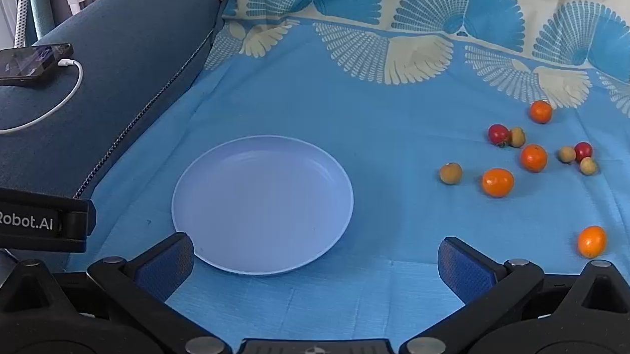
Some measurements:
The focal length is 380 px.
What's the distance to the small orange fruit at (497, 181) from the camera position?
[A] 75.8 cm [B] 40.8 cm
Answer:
[B] 40.8 cm
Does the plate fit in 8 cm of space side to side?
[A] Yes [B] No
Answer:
[B] No
